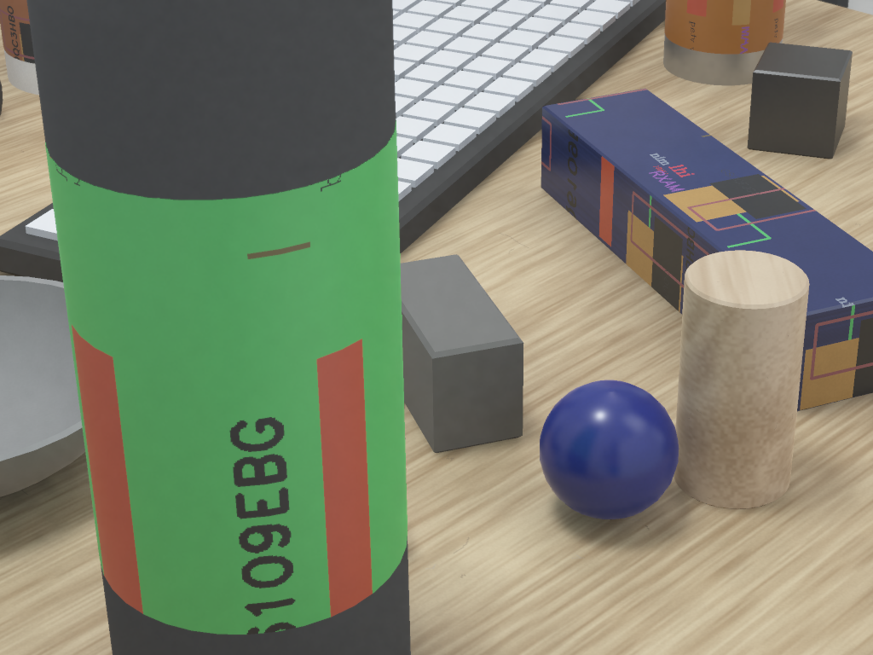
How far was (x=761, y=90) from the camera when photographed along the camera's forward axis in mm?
735

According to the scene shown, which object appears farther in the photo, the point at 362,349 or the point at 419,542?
the point at 419,542

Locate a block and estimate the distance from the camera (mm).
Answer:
(458, 357), 537 mm

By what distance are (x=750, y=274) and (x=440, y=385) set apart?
99 mm

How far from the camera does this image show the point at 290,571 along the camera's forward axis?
40.8cm

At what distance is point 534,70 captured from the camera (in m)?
0.785

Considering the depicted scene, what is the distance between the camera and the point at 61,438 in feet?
1.658

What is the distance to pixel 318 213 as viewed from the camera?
370 mm

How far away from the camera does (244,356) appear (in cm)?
37.9

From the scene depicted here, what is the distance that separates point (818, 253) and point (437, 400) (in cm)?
14.0

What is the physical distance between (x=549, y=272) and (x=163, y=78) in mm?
323

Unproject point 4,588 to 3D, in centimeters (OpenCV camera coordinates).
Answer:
(-11.9, 7.2, 49.6)

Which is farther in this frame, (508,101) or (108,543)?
(508,101)

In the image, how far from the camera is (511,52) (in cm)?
80.5

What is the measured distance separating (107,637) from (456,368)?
0.431 ft

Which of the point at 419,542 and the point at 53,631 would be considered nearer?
the point at 53,631

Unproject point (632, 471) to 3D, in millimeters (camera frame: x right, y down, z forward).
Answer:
(54, 40, 497)

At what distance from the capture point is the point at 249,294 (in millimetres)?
372
